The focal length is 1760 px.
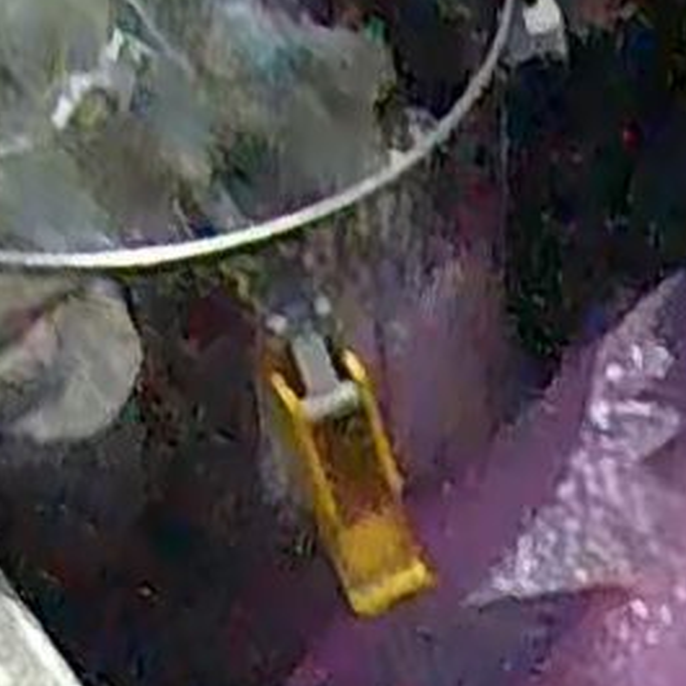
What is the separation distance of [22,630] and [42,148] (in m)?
0.180

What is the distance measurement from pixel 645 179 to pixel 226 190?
20.9 centimetres

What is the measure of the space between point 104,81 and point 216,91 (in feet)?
0.147

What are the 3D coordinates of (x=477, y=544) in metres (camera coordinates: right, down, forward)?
(0.055, 0.083, 0.718)

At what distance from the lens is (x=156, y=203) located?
69.4 centimetres

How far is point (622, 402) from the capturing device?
0.724 metres

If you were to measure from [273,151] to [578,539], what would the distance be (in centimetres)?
19.2

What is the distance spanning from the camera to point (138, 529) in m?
0.720

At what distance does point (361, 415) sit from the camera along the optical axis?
59.5cm

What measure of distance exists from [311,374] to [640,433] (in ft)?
0.587

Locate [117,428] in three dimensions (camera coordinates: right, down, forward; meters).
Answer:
(-0.086, 0.033, 0.682)

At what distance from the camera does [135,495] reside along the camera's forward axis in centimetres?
70.4

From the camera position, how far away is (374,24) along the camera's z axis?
0.800 m

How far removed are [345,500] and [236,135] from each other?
164 millimetres

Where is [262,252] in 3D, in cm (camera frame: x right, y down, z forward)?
(-2.6, -2.9, 57.9)

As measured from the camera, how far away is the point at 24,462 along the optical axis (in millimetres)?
706

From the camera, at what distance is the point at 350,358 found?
1.963 ft

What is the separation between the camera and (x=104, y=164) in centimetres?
67.9
